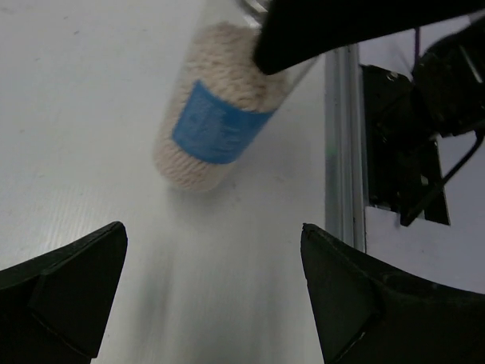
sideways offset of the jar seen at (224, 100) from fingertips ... 0.2 in to the right.
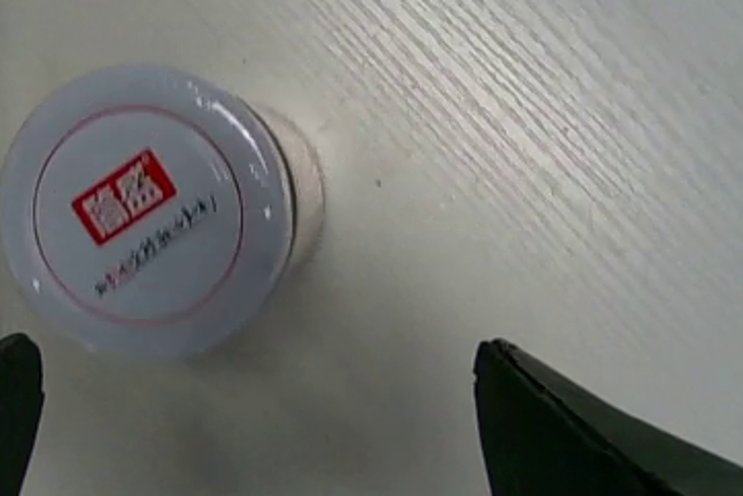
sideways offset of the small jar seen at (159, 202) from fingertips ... 0.8 in to the left.
